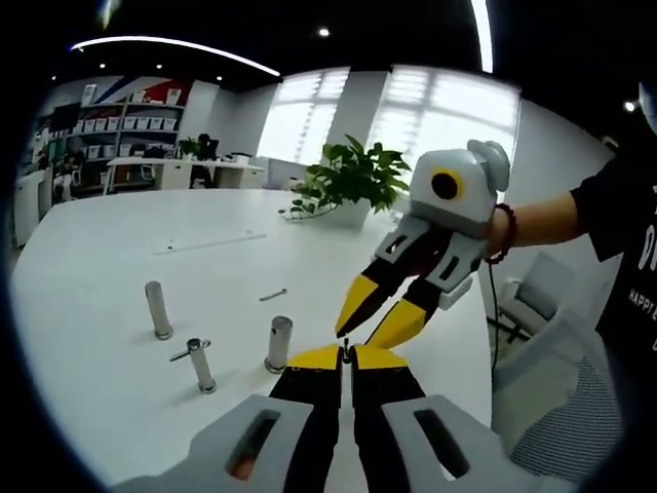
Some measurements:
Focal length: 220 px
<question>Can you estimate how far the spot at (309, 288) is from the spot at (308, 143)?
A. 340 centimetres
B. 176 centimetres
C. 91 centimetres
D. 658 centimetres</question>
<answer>A</answer>
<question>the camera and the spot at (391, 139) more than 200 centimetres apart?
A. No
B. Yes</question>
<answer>B</answer>
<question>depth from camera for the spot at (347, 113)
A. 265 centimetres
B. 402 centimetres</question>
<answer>A</answer>
